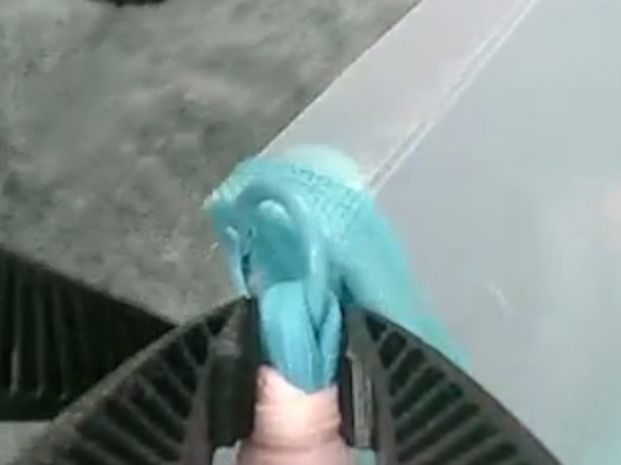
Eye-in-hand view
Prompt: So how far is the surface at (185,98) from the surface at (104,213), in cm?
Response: They're about 3.8 centimetres apart.

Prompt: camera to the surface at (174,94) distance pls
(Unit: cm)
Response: The depth is 24.6 centimetres.

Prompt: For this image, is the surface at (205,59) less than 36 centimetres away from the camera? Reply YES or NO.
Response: YES

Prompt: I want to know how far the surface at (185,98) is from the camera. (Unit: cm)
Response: 24.7 centimetres.

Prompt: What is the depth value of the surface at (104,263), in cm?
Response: 23.9 centimetres, roughly.

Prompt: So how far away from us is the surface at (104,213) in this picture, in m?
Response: The depth is 0.240 metres.

